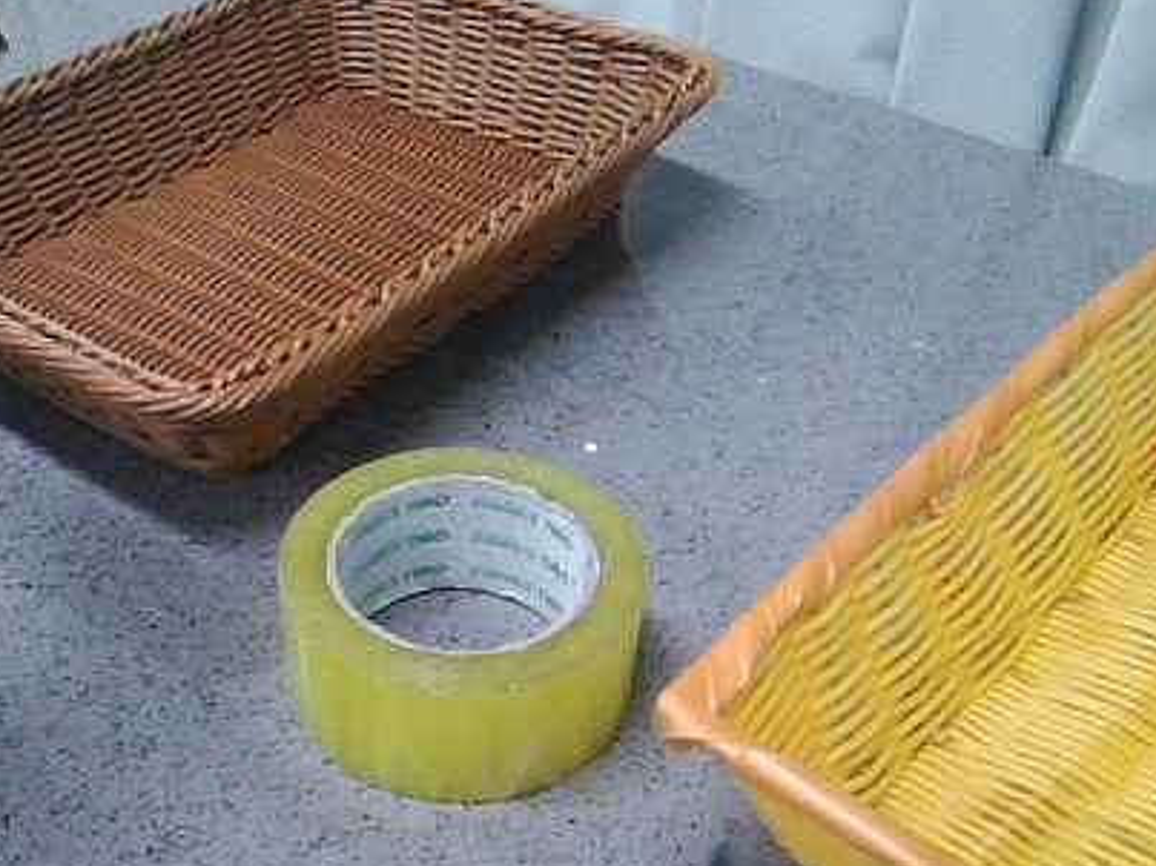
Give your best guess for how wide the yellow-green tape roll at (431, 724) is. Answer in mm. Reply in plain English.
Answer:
Around 102mm across.
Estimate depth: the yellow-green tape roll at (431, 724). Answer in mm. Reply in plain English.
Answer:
About 395mm from the camera.
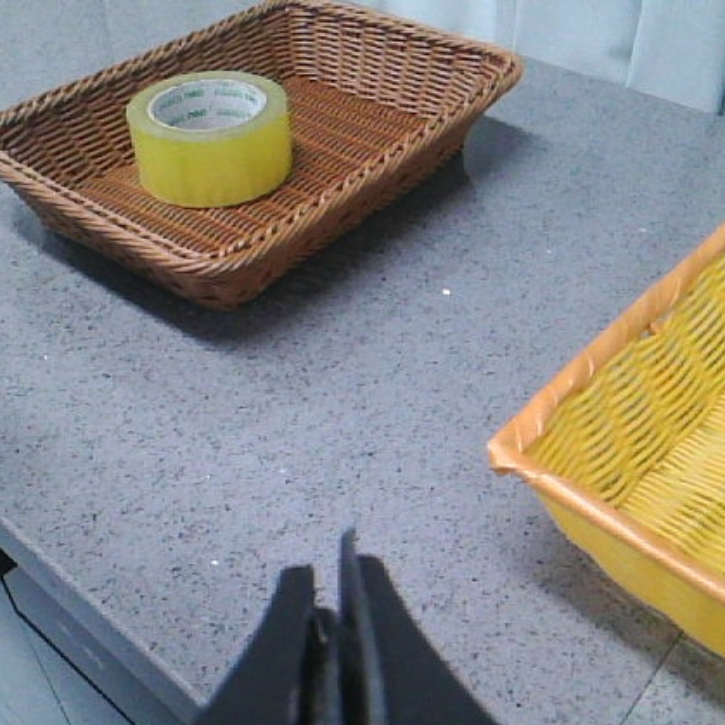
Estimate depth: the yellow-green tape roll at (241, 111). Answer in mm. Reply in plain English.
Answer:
About 617mm from the camera.
